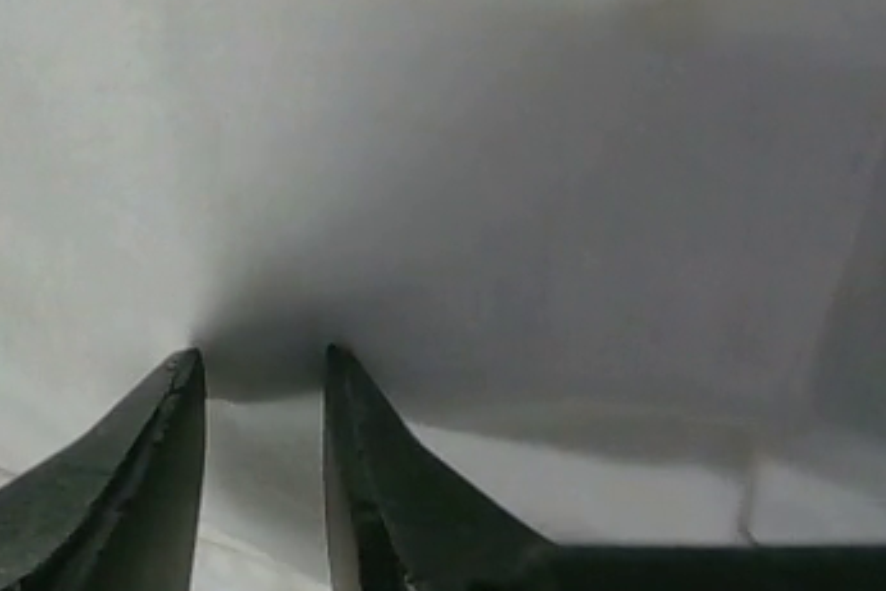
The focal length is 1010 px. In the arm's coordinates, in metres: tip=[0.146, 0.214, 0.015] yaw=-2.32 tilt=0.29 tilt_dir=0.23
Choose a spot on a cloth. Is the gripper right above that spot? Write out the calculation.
Cloth: at (574, 26)
Spot straight below the gripper: (273, 343)
Offset right in the picture ≈ 0.035 m
Offset up in the picture ≈ 0.057 m
Picture right, in the arm's axes = (cos(yaw), sin(yaw)) = (cos(-2.32), sin(-2.32)) = (-0.681, -0.732)
Picture up, in the arm's axes = (-sin(yaw), cos(yaw)) = (0.732, -0.681)
Move = offset right × picture right + offset up × picture up = 0.035 × (-0.681, -0.732) + 0.057 × (0.732, -0.681) = (0.018, -0.064) m
Goal = tip + move = (0.146, 0.214) + (0.018, -0.064) = (0.164, 0.150) m
Length of the move = √(0.018² + (-0.064)²) = 0.066 m
Lined up (within 0.02 m)? 0.066 ≥ 0.02, so no
